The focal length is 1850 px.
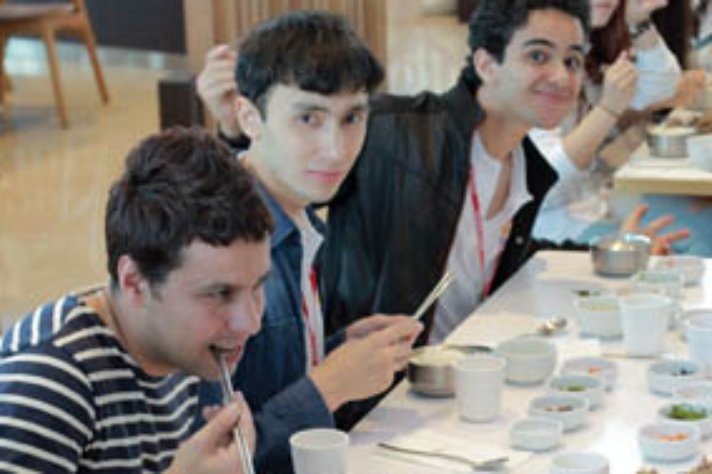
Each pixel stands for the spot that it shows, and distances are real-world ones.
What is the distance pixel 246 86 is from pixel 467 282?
33.5 inches

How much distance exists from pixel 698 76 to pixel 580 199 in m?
0.74

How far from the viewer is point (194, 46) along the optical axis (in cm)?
677

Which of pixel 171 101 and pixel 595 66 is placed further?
pixel 171 101

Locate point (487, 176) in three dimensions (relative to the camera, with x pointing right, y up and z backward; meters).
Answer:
(0.29, 0.13, -4.09)

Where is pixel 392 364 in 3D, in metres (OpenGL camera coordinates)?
(0.06, -0.22, -3.18)

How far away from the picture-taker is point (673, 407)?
3225mm

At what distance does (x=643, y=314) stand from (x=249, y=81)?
87cm

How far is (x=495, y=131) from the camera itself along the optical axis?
161 inches

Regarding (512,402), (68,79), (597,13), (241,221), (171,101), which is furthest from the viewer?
(68,79)

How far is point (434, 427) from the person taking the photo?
10.6 feet

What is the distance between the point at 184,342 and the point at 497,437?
732 mm

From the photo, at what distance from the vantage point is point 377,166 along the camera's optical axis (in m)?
3.94

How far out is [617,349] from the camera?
3613mm

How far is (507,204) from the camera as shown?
4134 millimetres

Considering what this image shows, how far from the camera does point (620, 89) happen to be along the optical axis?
4.52 meters

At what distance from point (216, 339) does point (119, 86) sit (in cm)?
718

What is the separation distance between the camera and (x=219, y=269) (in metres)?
2.65

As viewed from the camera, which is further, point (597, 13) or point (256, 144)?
point (597, 13)

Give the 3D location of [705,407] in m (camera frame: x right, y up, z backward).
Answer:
(0.61, -0.30, -3.20)

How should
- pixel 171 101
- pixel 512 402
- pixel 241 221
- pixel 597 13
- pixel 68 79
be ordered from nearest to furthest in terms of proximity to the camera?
pixel 241 221, pixel 512 402, pixel 597 13, pixel 171 101, pixel 68 79

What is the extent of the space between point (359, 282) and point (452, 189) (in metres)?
0.29

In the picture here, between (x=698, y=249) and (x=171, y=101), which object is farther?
(x=171, y=101)
